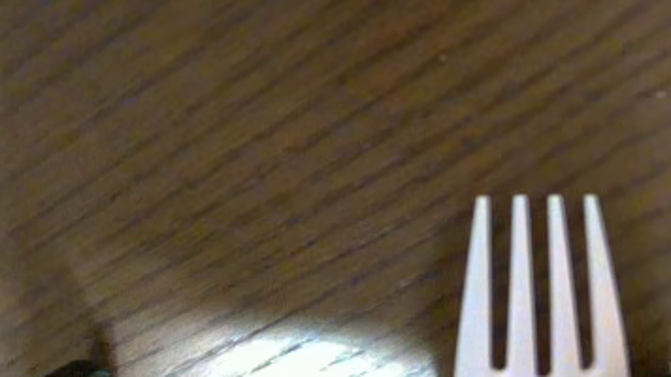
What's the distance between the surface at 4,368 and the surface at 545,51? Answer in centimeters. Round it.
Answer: Roughly 9 cm.
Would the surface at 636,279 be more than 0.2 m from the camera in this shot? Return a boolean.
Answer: False
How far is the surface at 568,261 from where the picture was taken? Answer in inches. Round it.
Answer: Roughly 3 in.
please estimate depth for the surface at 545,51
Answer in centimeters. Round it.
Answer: Roughly 8 cm.
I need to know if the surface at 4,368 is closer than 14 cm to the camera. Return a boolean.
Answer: True
